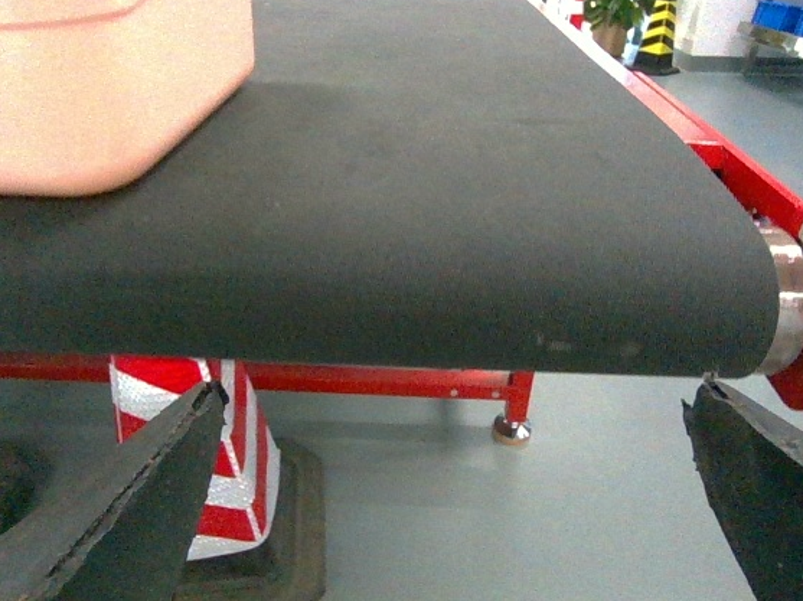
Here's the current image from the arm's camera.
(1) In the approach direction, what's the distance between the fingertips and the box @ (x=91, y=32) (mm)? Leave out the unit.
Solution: 220
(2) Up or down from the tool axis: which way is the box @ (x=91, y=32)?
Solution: up
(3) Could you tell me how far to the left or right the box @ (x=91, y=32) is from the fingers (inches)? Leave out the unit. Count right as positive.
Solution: -6.4
